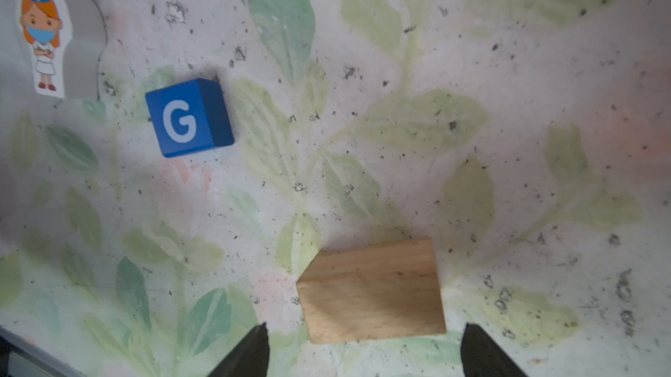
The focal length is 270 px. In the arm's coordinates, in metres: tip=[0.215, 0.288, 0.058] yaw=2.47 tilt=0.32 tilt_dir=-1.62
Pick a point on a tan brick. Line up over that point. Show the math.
Tan brick: pixel (374, 290)
Where the gripper would land: (371, 307)
Error right in the picture ≈ 0.001 m
Error up in the picture ≈ 0.007 m
Picture right, in the arm's axes = (cos(yaw), sin(yaw)) = (cos(2.47), sin(2.47)) = (-0.783, 0.622)
Picture up, in the arm's axes = (-sin(yaw), cos(yaw)) = (-0.622, -0.783)
Move = error right * picture right + error up * picture up = 0.001 * (-0.783, 0.622) + 0.007 * (-0.622, -0.783) = (-0.005, -0.005) m
New position = tip + move = (0.215, 0.288) + (-0.005, -0.005) = (0.210, 0.283) m
Length of the move = sqrt((-0.005)^2 + (-0.005)^2) = 0.007 m
Already lined up (within 0.02 m)? 0.007 < 0.02, so yes
